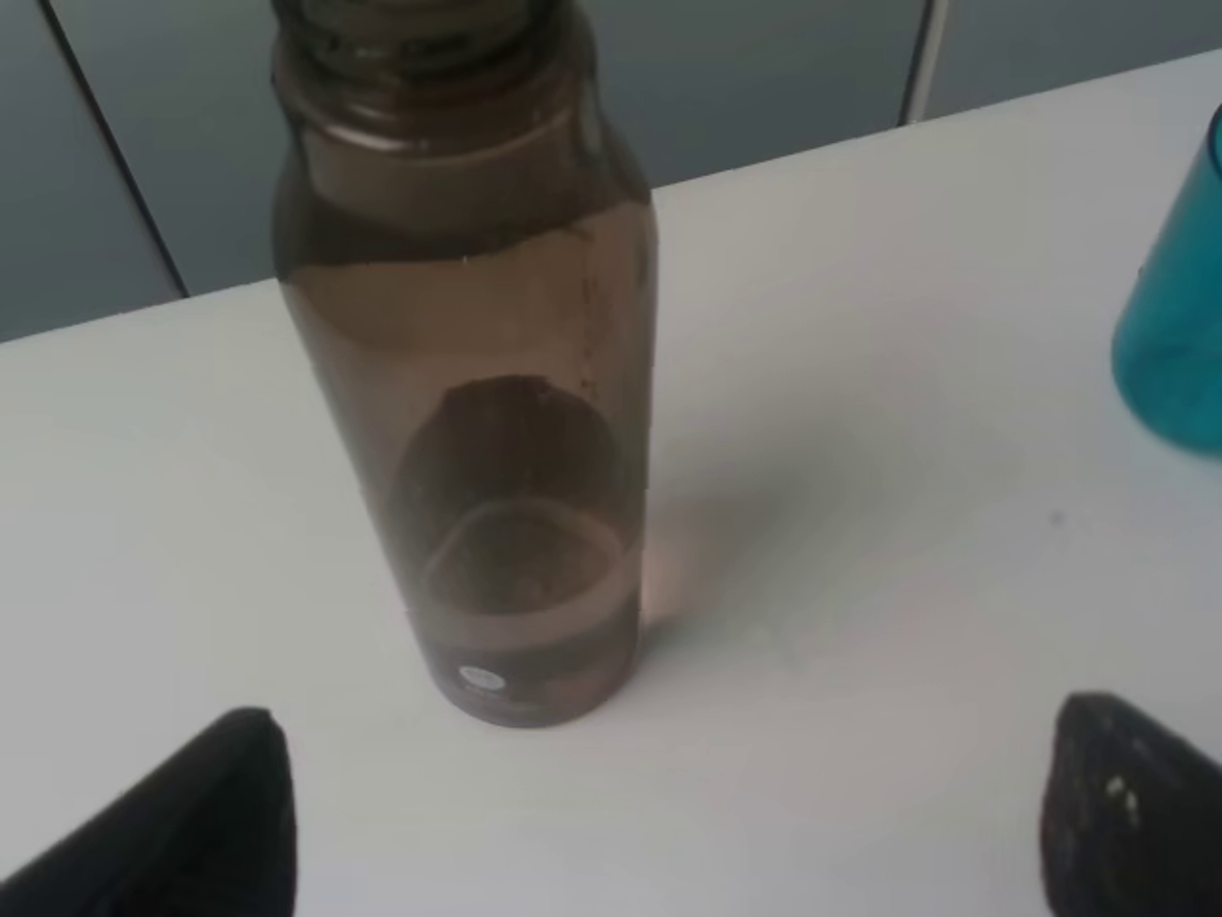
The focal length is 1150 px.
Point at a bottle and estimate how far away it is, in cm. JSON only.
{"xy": [468, 230], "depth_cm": 16.5}
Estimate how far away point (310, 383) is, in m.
0.37
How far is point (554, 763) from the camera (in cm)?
30.3
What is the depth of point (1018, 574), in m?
0.34
